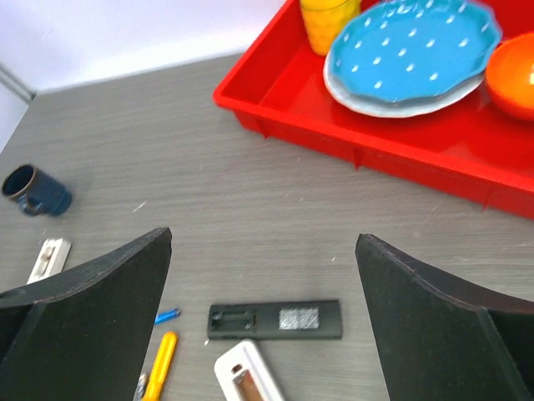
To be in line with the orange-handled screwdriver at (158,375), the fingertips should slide 12 centimetres to the left.
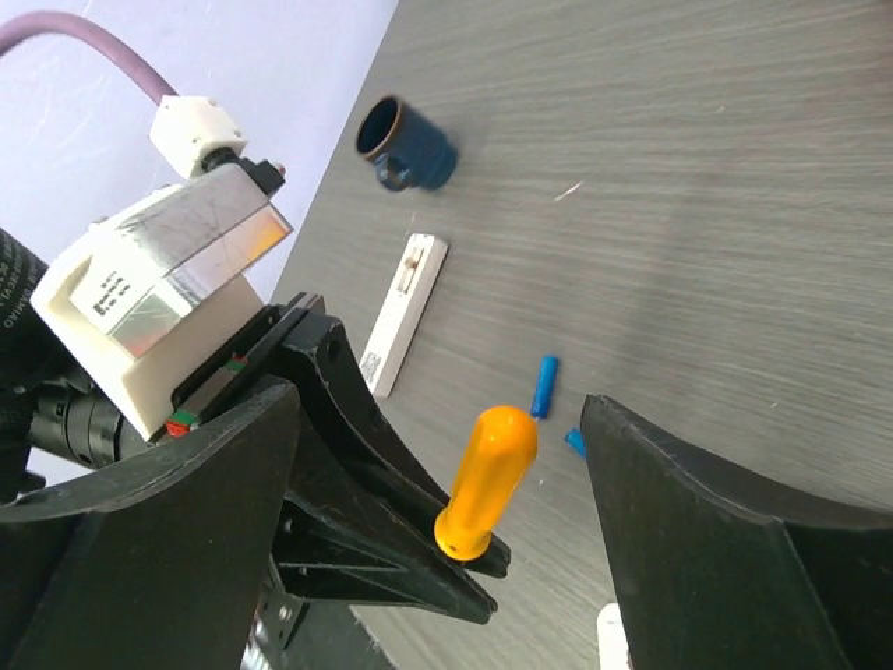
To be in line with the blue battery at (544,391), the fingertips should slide 7 centimetres to the right.
